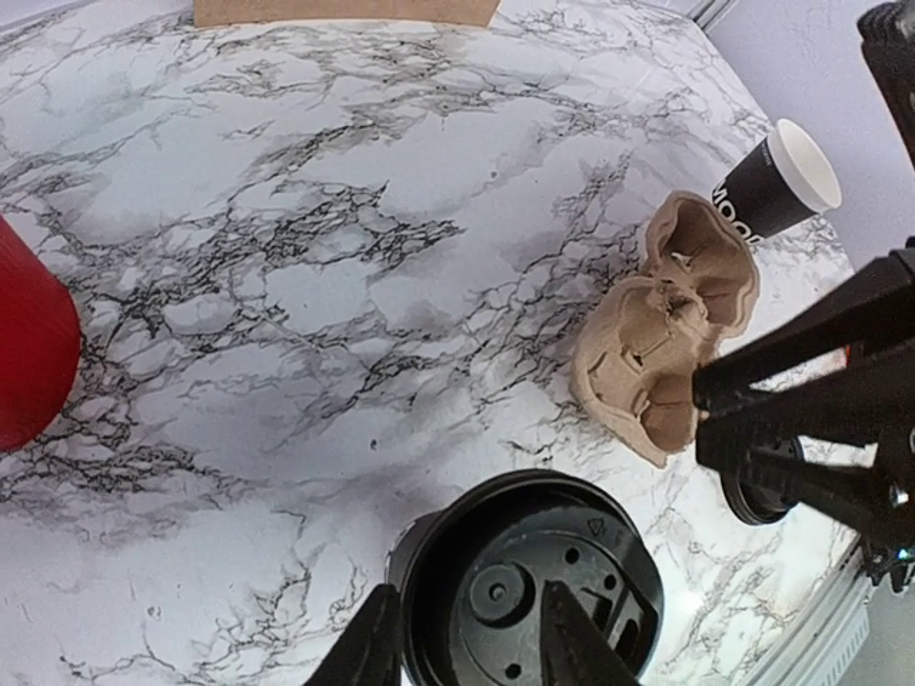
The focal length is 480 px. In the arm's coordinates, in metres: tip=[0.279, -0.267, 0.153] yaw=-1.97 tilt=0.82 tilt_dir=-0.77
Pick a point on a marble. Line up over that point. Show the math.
Marble: at (335, 242)
Going straight down, the gripper lands at: (434, 584)
Error right in the image ≈ -0.026 m
Error up in the image ≈ 0.166 m
Image right, in the arm's axes = (cos(yaw), sin(yaw)) = (cos(-1.97), sin(-1.97)) = (-0.389, -0.921)
Image up, in the arm's axes = (-sin(yaw), cos(yaw)) = (0.921, -0.389)
Move = error right × image right + error up × image up = -0.026 × (-0.389, -0.921) + 0.166 × (0.921, -0.389) = (0.163, -0.041) m
Goal = tip + move = (0.279, -0.267) + (0.163, -0.041) = (0.442, -0.308) m
Length of the move = √(0.163² + (-0.041)²) = 0.168 m
Lined up before the move (within 0.02 m)? 0.168 ≥ 0.02, so no
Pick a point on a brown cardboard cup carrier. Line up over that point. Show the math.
Brown cardboard cup carrier: at (659, 325)
Going straight down, the gripper lands at: (434, 584)
Error right in the image ≈ 0.171 m
Error up in the image ≈ 0.125 m
Image right, in the arm's axes = (cos(yaw), sin(yaw)) = (cos(-1.97), sin(-1.97)) = (-0.389, -0.921)
Image up, in the arm's axes = (-sin(yaw), cos(yaw)) = (0.921, -0.389)
Move = error right × image right + error up × image up = 0.171 × (-0.389, -0.921) + 0.125 × (0.921, -0.389) = (0.049, -0.206) m
Goal = tip + move = (0.279, -0.267) + (0.049, -0.206) = (0.328, -0.473) m
Length of the move = √(0.049² + (-0.206)²) = 0.212 m
Lined up before the move (within 0.02 m)? 0.212 ≥ 0.02, so no
